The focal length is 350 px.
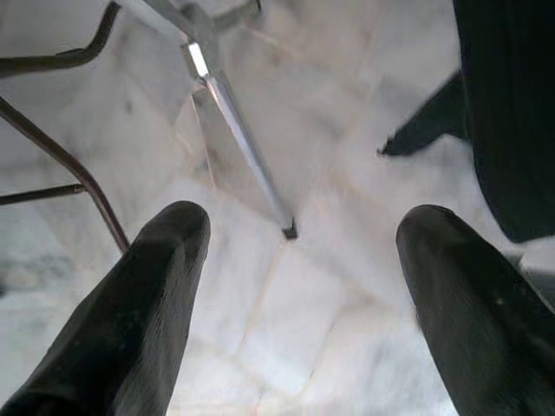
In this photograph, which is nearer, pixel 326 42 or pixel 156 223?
pixel 156 223

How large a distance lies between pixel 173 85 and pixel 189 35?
0.409 metres

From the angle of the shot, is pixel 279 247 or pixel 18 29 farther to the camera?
pixel 18 29

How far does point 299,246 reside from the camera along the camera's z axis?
0.633 meters

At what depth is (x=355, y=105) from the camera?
612 mm

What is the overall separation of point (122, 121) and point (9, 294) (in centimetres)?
48.6

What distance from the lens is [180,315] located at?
2.98 inches

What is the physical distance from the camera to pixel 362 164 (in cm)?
61.2

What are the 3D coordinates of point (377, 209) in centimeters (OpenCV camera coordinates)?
(16.8, 0.7, 60.7)

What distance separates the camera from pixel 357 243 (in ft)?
2.013

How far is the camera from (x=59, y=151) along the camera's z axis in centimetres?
54.2

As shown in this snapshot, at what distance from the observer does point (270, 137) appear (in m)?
0.643

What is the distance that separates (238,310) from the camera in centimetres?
65.6

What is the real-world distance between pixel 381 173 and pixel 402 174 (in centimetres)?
3.5

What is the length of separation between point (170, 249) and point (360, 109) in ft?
1.933

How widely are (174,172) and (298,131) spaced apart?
0.844ft

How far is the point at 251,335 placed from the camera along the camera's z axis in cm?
65.1

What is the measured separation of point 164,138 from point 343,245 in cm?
40.8

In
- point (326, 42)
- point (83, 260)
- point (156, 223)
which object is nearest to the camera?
point (156, 223)

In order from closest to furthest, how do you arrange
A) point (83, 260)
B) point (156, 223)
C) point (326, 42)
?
point (156, 223), point (326, 42), point (83, 260)

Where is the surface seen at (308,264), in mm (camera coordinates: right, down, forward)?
(49, 108, 630)

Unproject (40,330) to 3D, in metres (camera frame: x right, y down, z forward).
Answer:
(-0.546, 0.285, 0.772)
